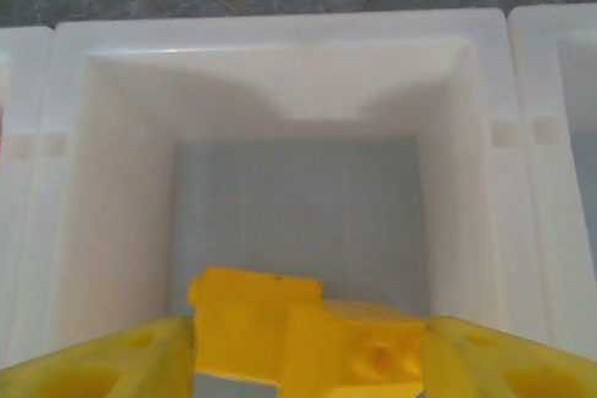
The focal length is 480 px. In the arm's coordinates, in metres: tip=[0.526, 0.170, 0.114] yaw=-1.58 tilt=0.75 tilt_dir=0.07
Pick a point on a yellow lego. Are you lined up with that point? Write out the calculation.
Yellow lego: at (239, 304)
Spot straight below the gripper: (318, 332)
Error right in the image: about -0.026 m
Error up in the image: about 0.007 m
Image right, in the arm's axes = (cos(yaw), sin(yaw)) = (cos(-1.58), sin(-1.58)) = (-0.009, -1.000)
Image up, in the arm's axes = (-sin(yaw), cos(yaw)) = (1.000, -0.009)
Move = error right * image right + error up * image up = -0.026 * (-0.009, -1.000) + 0.007 * (1.000, -0.009) = (0.007, 0.026) m
Goal = tip + move = (0.526, 0.170) + (0.007, 0.026) = (0.533, 0.196) m
Length of the move = sqrt(0.007^2 + 0.026^2) = 0.027 m
Lined up (within 0.02 m)? 0.027 >= 0.02, so no
